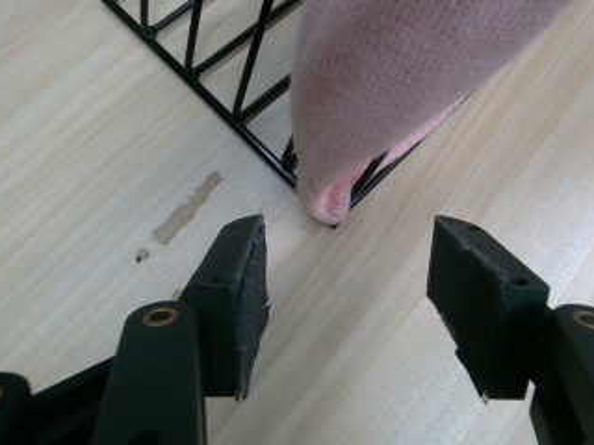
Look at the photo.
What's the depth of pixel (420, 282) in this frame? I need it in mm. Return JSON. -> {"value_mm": 167}
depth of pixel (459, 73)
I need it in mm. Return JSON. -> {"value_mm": 83}
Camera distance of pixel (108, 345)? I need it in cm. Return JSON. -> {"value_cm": 16.2}
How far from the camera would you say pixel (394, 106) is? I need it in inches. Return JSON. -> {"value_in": 3.7}
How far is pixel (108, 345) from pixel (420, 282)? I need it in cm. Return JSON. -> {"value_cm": 12.9}
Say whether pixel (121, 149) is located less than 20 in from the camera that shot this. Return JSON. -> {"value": true}
